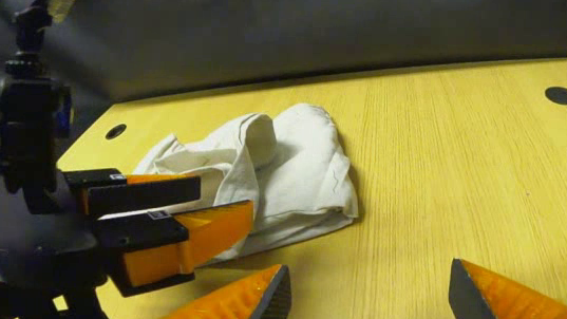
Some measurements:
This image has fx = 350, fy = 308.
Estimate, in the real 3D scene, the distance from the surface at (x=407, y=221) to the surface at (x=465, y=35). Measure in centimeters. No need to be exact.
My estimate is 39 cm.
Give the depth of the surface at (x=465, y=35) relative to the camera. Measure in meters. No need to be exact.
Close to 0.47 m.
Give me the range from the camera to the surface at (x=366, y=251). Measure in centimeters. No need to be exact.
32 cm, roughly.
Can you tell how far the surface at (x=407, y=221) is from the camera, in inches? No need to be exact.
13 in.
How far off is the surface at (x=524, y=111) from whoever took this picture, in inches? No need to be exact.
It's about 15 in away.
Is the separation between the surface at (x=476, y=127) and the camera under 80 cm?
Yep.
